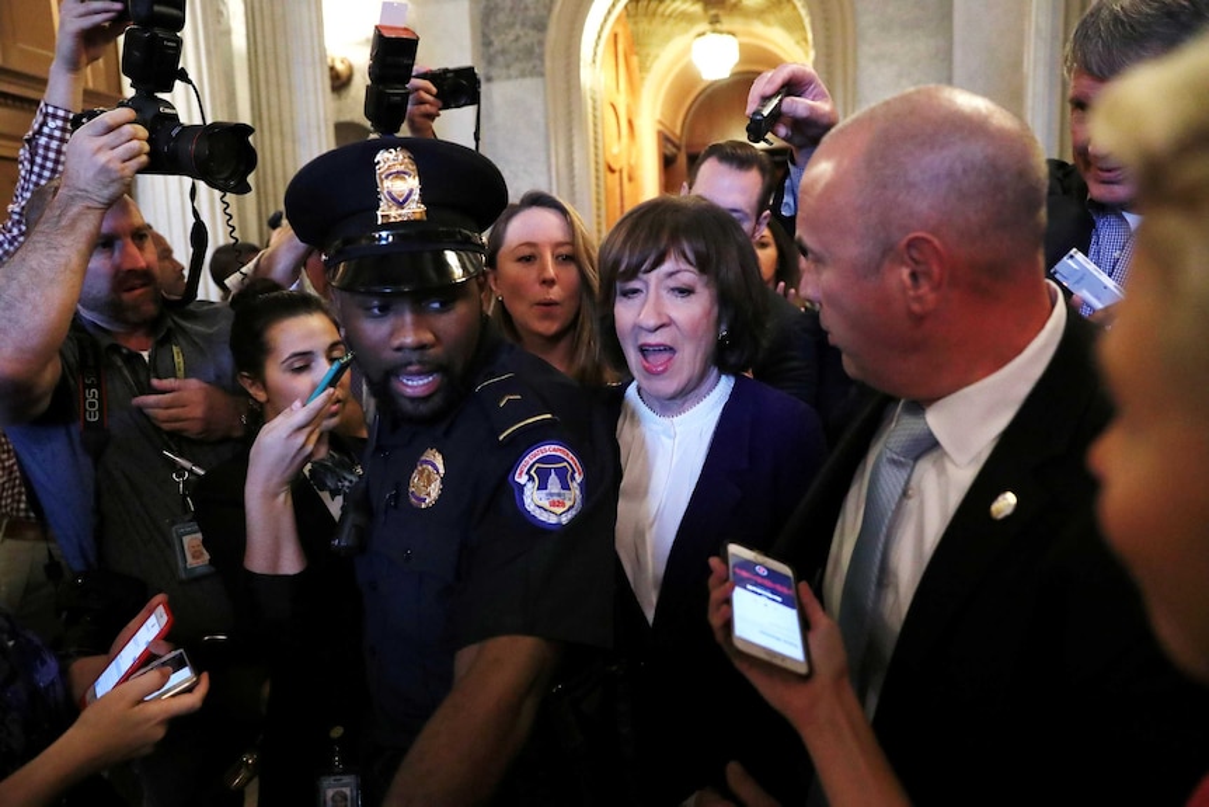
Would you say the camera lens at 212,155 lies more than 3 ft from where the camera is?
Yes.

The smartphone at 766,609 is how far from the police officer's cap at 396,214?
About 2.1 ft.

How far away from the viewer does the smartphone at 766,609 sit?
About 3.6 ft.

distance from camera to the police officer's cap?
About 4.5 ft.

Would you say point 1173,466 is behind point 439,421, depth-wise, from the camera's view?
No.

